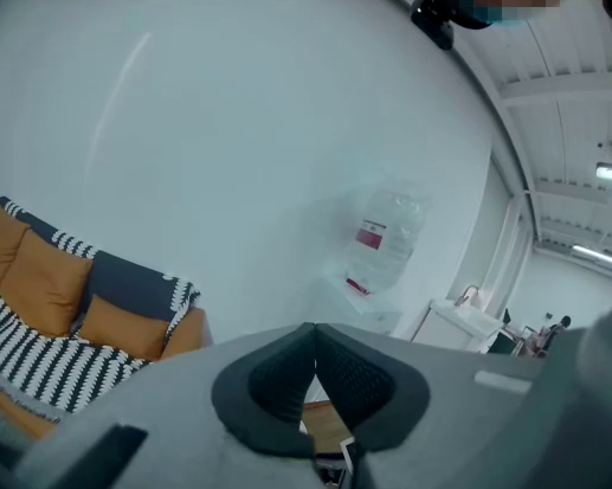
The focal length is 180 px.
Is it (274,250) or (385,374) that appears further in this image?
(274,250)

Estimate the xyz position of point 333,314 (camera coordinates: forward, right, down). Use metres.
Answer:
(0.755, 0.118, 0.309)

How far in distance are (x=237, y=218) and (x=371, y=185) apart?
25.70 inches

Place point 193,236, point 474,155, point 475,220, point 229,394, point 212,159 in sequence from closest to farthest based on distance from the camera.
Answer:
point 229,394
point 212,159
point 193,236
point 474,155
point 475,220

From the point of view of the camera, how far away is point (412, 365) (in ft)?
0.198

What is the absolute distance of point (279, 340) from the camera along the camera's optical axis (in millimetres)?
89

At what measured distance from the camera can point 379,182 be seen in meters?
0.846

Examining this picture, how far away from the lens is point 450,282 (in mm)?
1327

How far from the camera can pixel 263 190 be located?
2.336ft

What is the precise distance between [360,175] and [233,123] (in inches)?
24.06

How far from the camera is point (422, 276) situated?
1.144 m

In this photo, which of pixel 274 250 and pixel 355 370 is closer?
pixel 355 370

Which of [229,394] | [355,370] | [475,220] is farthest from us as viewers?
[475,220]

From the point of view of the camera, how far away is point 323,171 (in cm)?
75.7

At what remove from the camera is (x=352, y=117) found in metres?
0.721

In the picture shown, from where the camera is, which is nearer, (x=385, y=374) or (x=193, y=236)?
(x=385, y=374)

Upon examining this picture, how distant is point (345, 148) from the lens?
0.753 m

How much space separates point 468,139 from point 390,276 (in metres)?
1.403

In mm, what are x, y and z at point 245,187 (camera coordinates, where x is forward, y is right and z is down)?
(691, -247, -230)

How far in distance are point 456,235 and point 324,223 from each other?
3.891 ft

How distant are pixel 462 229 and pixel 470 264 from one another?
529 mm

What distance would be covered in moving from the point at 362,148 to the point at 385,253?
518mm

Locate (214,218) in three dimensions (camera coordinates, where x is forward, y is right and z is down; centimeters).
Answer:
(69.0, -37.5, -10.5)
